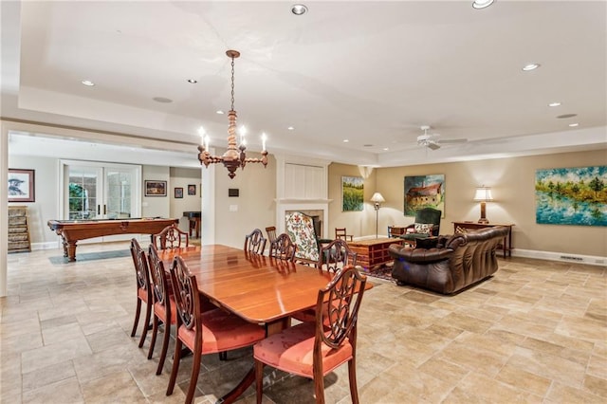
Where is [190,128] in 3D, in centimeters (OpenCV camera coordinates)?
(-185, -120, 504)

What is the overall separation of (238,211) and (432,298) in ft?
13.1

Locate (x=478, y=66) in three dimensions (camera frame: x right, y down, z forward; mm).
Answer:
(1731, -1337, 3049)

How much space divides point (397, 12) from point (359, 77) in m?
1.15

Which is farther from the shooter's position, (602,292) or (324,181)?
(324,181)

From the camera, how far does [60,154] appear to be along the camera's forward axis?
26.1 feet

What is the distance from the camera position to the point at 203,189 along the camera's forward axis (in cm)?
614

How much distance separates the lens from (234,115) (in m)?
2.88

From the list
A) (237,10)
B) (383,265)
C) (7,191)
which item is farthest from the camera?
(383,265)

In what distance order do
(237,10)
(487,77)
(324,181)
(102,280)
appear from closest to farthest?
(237,10) < (487,77) < (102,280) < (324,181)

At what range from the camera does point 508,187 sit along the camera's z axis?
24.0ft

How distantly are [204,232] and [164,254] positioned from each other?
115 inches

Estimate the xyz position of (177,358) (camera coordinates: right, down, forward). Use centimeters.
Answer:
(-85, 106, 209)

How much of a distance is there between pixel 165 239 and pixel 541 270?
642 centimetres

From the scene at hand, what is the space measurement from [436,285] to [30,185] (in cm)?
985

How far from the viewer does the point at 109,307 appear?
3.75 metres

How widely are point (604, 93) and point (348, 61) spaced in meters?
3.31

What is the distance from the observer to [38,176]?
8141 mm

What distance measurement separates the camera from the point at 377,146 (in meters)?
7.55

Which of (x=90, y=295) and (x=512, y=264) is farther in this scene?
(x=512, y=264)

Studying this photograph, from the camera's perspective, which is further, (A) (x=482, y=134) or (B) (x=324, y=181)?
(B) (x=324, y=181)

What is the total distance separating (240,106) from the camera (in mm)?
4312

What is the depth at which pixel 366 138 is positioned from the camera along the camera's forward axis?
6621mm
